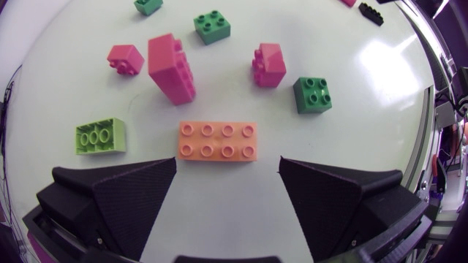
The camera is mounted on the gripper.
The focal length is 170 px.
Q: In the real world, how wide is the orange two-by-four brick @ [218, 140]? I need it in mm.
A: It measures about 30 mm.
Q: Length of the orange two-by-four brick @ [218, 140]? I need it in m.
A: About 0.061 m, I think.
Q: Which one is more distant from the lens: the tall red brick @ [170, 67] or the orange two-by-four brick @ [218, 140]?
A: The orange two-by-four brick is more distant.
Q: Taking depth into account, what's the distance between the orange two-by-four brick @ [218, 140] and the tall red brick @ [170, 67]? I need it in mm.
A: They're about 64 mm apart.
